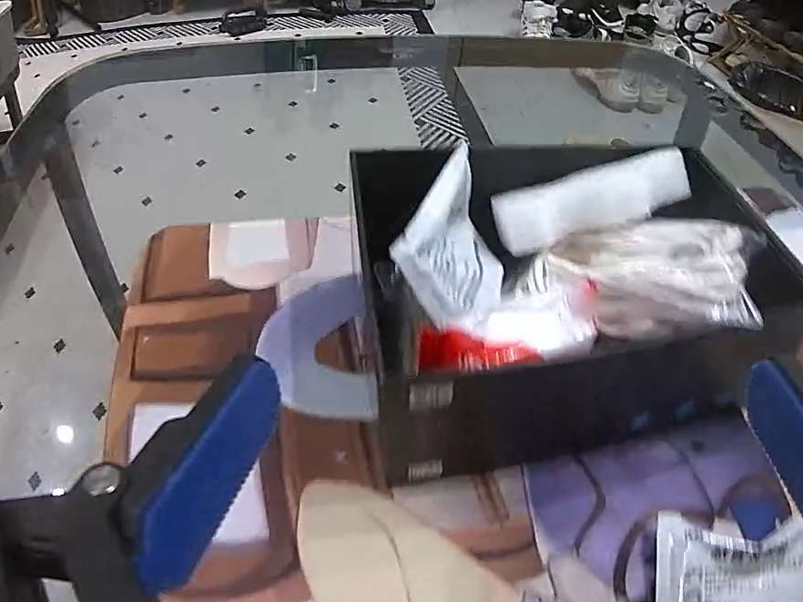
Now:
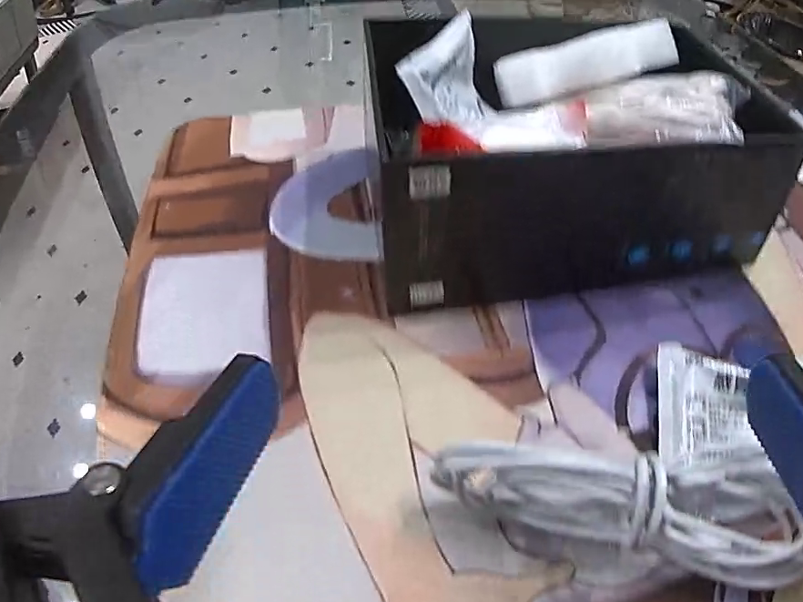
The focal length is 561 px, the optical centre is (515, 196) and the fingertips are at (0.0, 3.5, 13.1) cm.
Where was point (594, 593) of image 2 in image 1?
out of view
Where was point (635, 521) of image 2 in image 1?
out of view
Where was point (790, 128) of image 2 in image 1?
out of view
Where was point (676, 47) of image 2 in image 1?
[688, 178]
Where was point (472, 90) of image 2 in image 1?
[468, 230]
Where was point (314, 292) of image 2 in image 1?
[306, 456]
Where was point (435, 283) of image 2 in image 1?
[434, 462]
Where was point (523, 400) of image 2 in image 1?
[523, 574]
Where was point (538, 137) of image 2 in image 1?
[544, 327]
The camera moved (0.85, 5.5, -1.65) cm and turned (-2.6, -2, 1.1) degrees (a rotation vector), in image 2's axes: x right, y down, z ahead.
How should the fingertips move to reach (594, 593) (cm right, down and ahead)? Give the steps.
In image 1: out of view, so can't triangulate
Depth by eye ~ 13.5 cm
Right of the camera ~ 2.4 cm
Down from the camera ~ 11.8 cm
Offset = (right, down, depth) - fingertips = (2.4, 11.8, 13.5) - (0.0, 3.5, 13.1) = (2.4, 8.3, 0.4) cm
Between the fingers? no
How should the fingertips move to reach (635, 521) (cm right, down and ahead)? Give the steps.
In image 1: out of view, so can't triangulate
Depth by eye ~ 13.1 cm
Right of the camera ~ 3.2 cm
Down from the camera ~ 8.8 cm
Offset = (right, down, depth) - fingertips = (3.2, 8.8, 13.1) - (0.0, 3.5, 13.1) = (3.2, 5.3, 0.0) cm
Between the fingers? no
